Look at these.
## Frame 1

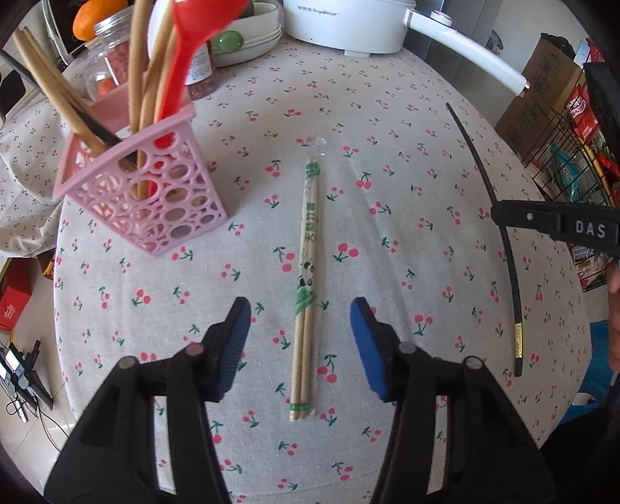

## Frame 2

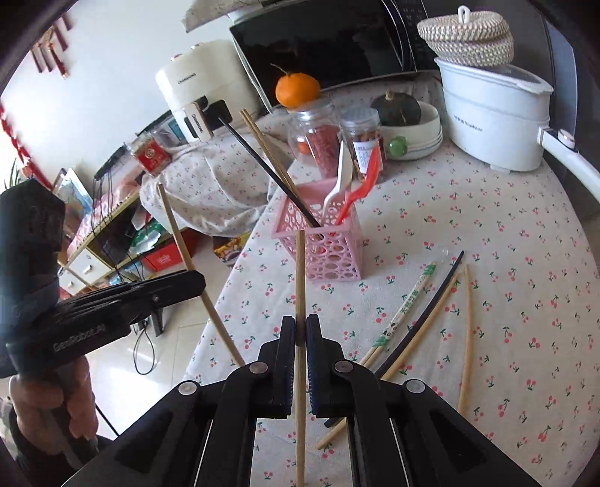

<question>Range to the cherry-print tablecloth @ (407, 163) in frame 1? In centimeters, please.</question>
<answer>About 19.5 centimetres</answer>
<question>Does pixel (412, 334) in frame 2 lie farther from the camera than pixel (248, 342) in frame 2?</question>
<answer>No</answer>
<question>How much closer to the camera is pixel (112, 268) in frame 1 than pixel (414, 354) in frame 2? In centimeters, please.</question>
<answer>4.7 centimetres</answer>
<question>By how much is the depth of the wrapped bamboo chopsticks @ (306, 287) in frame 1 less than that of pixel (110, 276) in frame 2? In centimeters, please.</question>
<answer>76.3 centimetres</answer>
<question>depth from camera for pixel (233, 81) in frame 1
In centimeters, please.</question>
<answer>About 23.7 centimetres</answer>
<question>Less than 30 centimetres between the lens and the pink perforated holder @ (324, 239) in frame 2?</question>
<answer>Yes</answer>
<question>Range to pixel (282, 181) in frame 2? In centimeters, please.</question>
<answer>About 23.9 centimetres</answer>
